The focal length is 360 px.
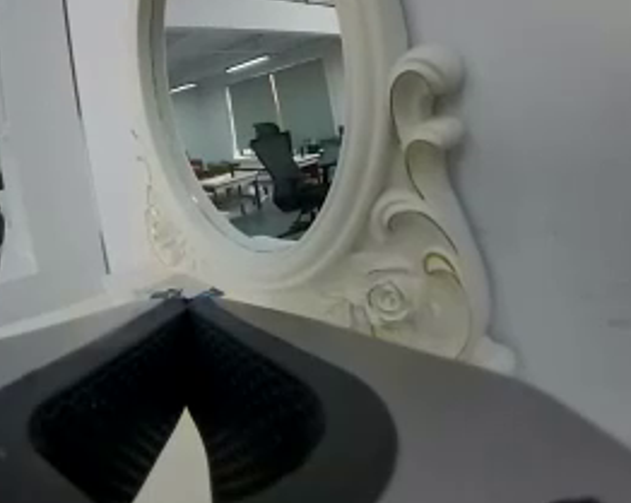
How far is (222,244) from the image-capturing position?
624 millimetres

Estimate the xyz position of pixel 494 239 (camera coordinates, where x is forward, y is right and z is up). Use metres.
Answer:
(0.355, 0.166, 0.005)

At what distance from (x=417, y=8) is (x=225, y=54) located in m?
0.321

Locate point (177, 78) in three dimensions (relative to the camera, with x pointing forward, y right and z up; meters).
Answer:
(0.597, -0.249, 0.321)

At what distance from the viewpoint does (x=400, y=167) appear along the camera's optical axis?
0.356 m

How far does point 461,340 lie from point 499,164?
0.166 meters

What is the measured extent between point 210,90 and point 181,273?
0.382 metres

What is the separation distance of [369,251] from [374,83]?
17.5cm

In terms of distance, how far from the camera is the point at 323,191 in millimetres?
464

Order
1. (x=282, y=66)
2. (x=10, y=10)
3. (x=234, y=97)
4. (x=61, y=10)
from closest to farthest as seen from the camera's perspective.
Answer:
(x=282, y=66) < (x=234, y=97) < (x=10, y=10) < (x=61, y=10)

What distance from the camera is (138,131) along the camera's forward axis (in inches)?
25.18

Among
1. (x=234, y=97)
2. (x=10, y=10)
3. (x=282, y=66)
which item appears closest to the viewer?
(x=282, y=66)

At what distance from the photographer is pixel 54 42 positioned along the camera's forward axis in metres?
0.855

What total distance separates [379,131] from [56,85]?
1.138 m

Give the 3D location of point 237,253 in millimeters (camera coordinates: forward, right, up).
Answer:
(603, -125, -7)

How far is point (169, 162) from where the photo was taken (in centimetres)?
64.5

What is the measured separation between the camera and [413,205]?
36.2 centimetres

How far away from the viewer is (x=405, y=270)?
397 mm

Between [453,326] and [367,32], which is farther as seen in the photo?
[453,326]

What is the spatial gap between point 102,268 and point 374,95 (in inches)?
46.77

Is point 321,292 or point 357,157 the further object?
point 321,292

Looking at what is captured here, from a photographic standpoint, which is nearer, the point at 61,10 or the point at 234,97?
the point at 234,97

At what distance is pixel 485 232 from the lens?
358 mm
